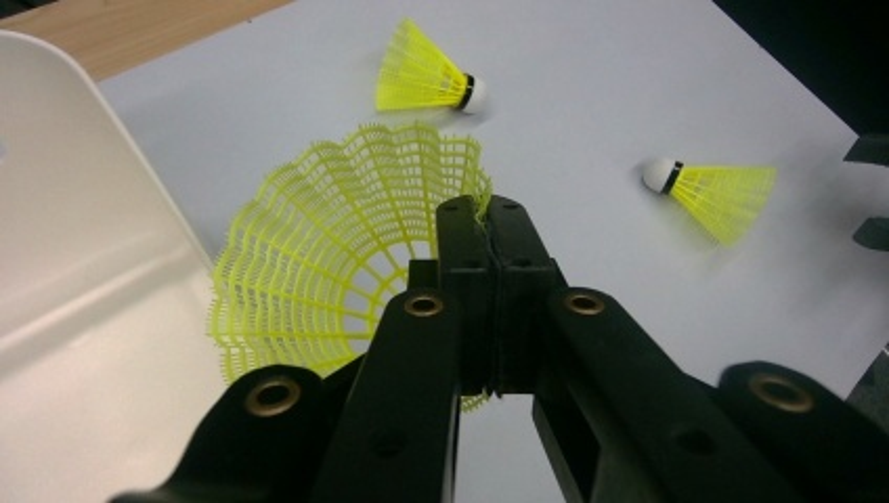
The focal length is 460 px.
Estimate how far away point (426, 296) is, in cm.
8.1
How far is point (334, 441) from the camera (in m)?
0.052
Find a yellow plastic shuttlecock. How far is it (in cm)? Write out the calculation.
Pixel: (724, 193)
Edges: (704, 230), (709, 167)
Size in the image = sqrt((709 - 704)^2 + (230 - 167)^2) = 63 px
Real size: about 4.9 cm
Distance = focal length * real size / size in the image = 460 * 4.9 / 63 = 35.8 cm
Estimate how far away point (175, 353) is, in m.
0.262
